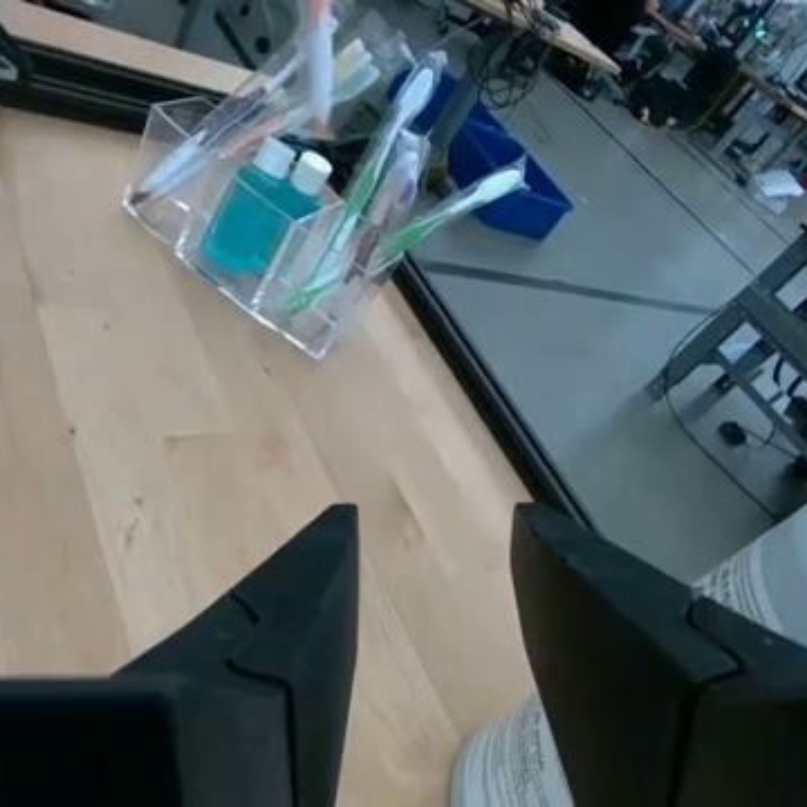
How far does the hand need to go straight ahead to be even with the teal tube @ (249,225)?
40.2 cm
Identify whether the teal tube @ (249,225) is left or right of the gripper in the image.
Left
